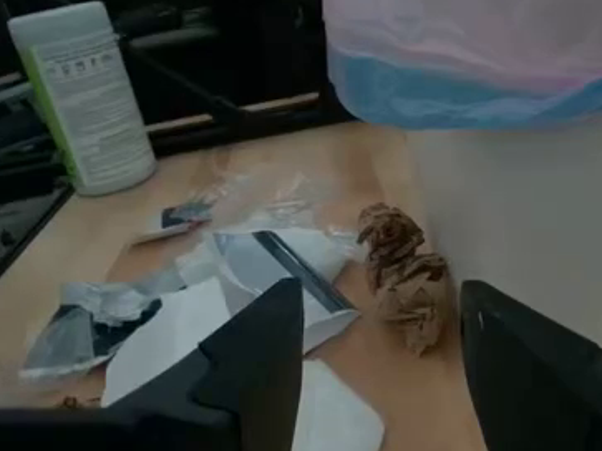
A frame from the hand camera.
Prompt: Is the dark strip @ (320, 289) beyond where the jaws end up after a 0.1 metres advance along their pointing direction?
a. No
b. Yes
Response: b.

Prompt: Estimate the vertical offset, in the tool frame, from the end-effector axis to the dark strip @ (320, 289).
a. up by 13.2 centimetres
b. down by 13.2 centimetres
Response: b.

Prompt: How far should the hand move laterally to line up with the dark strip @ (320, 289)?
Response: Left by 1.7 centimetres

